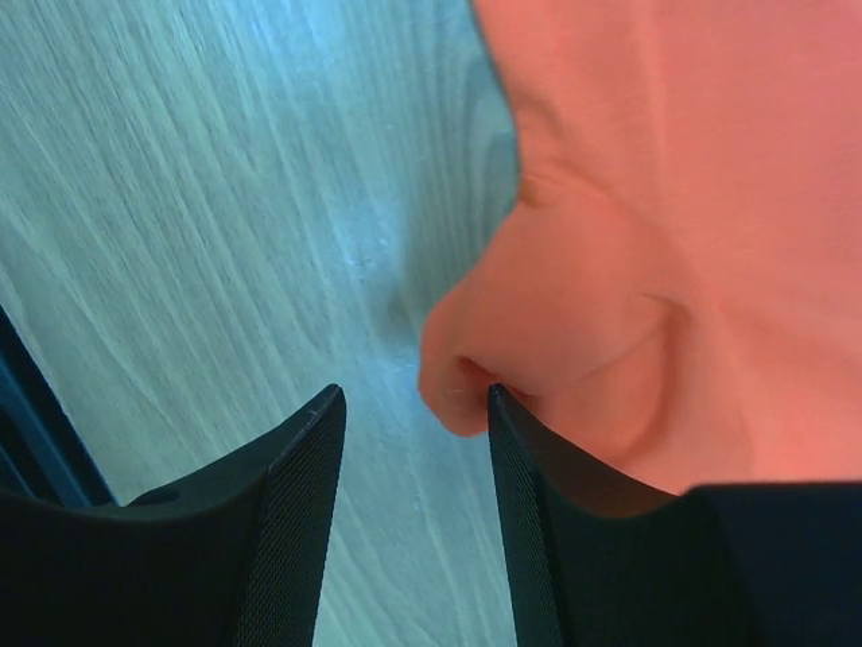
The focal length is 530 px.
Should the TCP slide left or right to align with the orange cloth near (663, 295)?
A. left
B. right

B. right

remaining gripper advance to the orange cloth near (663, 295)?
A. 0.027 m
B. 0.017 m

A. 0.027 m

